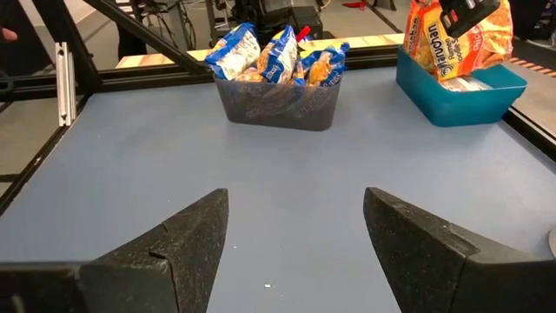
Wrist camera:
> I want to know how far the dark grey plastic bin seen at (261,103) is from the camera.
43.5 centimeters.
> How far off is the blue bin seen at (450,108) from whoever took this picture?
41.0 centimeters.
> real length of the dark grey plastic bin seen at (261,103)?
17.3 centimeters.
